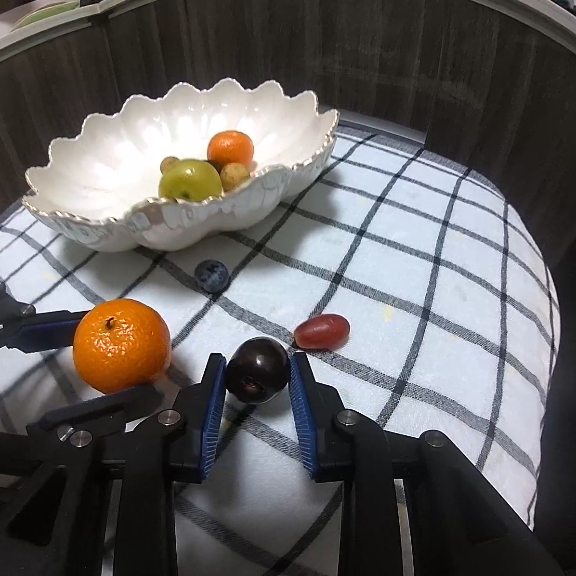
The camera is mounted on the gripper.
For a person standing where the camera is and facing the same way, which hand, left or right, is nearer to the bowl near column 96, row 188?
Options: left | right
left

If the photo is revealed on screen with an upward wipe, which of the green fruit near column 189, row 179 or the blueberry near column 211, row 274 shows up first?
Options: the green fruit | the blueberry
the blueberry

